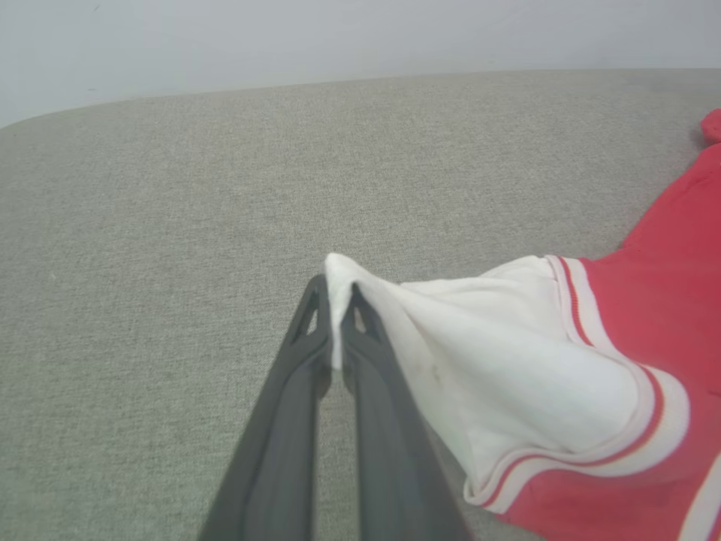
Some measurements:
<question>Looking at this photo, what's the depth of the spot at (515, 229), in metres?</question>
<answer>roughly 0.233 m</answer>
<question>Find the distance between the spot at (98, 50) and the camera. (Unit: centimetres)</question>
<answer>roughly 50.7 cm</answer>
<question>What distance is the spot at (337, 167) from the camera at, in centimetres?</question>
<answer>roughly 27.5 cm</answer>
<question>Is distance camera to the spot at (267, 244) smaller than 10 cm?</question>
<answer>no</answer>
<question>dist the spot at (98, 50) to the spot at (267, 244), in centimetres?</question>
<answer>roughly 53.0 cm</answer>
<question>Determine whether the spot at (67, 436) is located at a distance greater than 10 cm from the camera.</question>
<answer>yes</answer>
